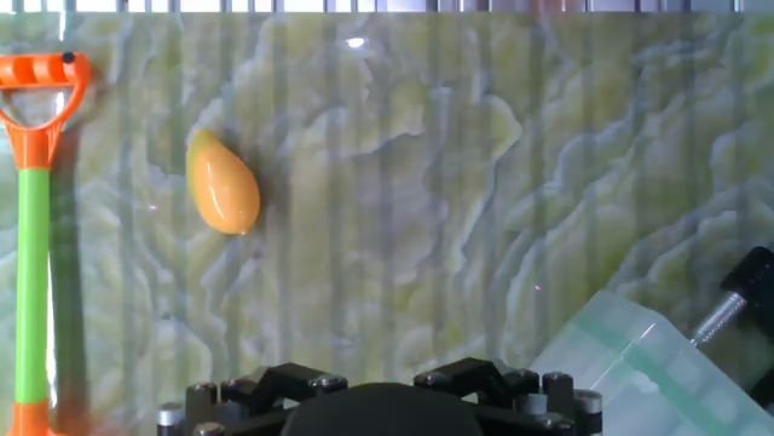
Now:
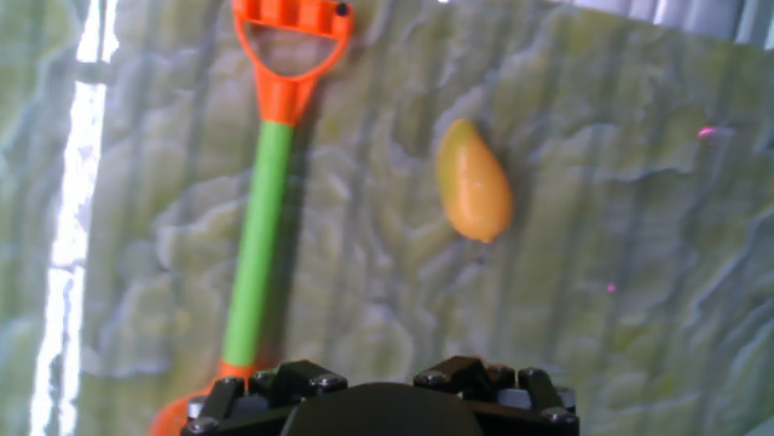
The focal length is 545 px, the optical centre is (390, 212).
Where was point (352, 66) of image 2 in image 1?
[99, 105]
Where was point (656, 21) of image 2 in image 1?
[358, 10]
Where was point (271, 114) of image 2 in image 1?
[24, 163]
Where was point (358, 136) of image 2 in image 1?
[117, 165]
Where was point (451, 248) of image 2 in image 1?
[226, 250]
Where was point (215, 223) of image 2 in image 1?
[1, 275]
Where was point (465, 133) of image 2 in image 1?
[201, 141]
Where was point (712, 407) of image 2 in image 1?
[505, 345]
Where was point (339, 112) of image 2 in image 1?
[95, 148]
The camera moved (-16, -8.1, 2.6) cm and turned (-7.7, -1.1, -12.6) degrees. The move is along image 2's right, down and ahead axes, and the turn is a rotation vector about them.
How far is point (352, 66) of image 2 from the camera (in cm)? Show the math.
Same point in image 1: (99, 105)
Lens distortion: small
Corrected for the turn = (99, 105) rotated by (7.7, 1.1, 12.6) degrees = (139, -35)
Parallax in x = 139 − 352 = -213 px
Pixels from centre = 139 − 390 = -251 px
Depth = (focal length × move right − pixels from centre × move ahead) ÷ parallax = (545 × (-16) − (-251) × 2.6) ÷ (-213) = (-8720 − (-652.6)) ÷ (-213) = -8067.4 ÷ (-213) = 37.9 cm
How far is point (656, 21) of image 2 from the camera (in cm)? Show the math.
Same point in image 1: (358, 10)
Lens distortion: small
Corrected for the turn = (358, 10) rotated by (7.7, 1.1, 12.6) degrees = (423, -79)
Parallax in x = 423 − 656 = -233 px
Pixels from centre = 423 − 390 = 33 px
Depth = (focal length × move right − pixels from centre × move ahead) ÷ parallax = (545 × (-16) − 33 × 2.6) ÷ (-233) = (-8720 − 85.8) ÷ (-233) = -8805.8 ÷ (-233) = 37.8 cm
